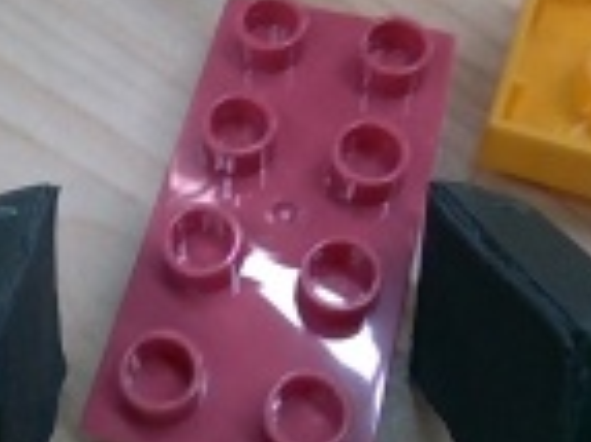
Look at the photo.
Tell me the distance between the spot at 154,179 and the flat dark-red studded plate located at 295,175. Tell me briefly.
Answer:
That's roughly 3.0 cm.
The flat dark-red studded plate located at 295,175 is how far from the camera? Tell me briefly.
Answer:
Close to 9.9 cm.
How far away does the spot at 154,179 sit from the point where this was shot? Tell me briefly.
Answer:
Maybe 12.2 cm.
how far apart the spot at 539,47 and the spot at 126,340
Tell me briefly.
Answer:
Straight line: 6.9 cm.
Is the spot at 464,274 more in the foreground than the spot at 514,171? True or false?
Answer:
true
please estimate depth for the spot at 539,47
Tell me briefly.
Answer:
12.3 cm or so.
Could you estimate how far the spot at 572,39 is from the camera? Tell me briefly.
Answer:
It's 12.4 cm away.
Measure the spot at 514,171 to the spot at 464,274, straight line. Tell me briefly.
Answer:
Around 3.7 cm, point to point.
